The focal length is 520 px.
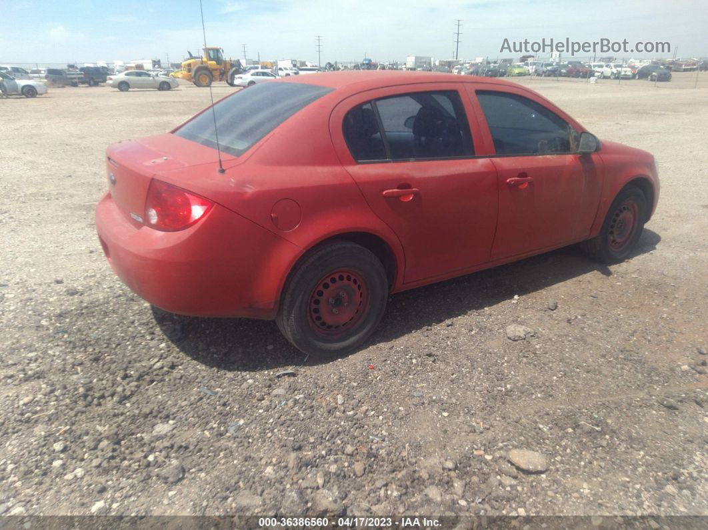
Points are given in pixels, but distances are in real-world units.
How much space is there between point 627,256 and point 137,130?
12.8 metres

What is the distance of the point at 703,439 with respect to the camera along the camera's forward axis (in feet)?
8.82

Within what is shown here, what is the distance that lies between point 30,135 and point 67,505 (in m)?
13.3

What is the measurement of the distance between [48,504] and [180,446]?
0.59 meters

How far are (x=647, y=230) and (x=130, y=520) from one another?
5.83 m

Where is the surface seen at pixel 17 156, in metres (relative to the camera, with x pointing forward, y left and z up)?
(9.91, 6.39, 2.06)

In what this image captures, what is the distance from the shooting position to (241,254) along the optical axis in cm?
284

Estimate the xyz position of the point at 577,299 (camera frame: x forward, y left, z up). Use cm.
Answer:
(421, -180, -28)

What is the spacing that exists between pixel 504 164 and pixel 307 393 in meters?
2.13

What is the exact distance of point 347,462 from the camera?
2.52m

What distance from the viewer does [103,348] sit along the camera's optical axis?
3369 millimetres

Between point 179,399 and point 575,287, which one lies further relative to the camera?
point 575,287

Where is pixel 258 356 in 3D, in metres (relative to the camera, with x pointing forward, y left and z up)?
(3.38, 0.62, -0.59)

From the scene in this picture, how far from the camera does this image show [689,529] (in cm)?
217

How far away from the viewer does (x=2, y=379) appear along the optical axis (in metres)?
3.03

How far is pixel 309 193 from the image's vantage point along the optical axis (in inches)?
116

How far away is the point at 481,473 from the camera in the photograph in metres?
2.46

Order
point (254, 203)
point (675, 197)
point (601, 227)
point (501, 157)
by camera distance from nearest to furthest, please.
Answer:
point (254, 203) < point (501, 157) < point (601, 227) < point (675, 197)

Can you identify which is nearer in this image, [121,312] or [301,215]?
[301,215]

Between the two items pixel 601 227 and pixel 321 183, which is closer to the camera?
pixel 321 183

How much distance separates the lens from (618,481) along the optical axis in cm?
242

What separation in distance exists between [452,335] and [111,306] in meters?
2.53

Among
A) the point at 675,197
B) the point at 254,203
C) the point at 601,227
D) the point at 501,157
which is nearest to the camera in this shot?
the point at 254,203
